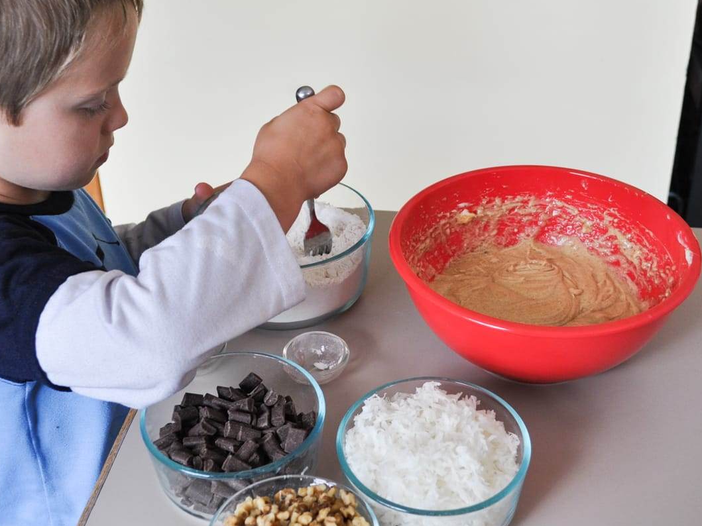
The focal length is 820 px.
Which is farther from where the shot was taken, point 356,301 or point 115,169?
point 115,169

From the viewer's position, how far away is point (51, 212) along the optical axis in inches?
35.6

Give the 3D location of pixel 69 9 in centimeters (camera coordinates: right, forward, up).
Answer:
(-26, 74, 23)

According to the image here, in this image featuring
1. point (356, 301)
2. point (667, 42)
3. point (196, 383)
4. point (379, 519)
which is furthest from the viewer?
point (667, 42)

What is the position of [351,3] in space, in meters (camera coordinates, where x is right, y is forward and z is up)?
(0.00, 1.96, 0.62)

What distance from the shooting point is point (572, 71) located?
6.56 feet

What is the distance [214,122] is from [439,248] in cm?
131

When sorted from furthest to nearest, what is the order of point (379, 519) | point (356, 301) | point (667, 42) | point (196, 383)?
point (667, 42) > point (356, 301) > point (196, 383) > point (379, 519)

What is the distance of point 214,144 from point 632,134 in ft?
3.50

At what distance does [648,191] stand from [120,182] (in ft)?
4.65

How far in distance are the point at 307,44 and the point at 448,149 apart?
0.45 meters

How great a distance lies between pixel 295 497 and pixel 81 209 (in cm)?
53

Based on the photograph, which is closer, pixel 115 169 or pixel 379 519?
pixel 379 519

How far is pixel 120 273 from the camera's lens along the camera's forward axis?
711 millimetres

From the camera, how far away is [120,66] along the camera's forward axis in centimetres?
79

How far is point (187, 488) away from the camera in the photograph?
69 centimetres

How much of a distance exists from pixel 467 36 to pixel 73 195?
4.06ft

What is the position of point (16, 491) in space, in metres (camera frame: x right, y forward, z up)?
(-0.38, 0.92, -0.26)

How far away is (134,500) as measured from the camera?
28.6 inches

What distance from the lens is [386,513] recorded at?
0.65m

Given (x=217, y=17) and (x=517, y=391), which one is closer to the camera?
(x=517, y=391)

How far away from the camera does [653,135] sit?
2069 mm

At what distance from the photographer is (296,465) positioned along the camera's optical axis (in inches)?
28.0
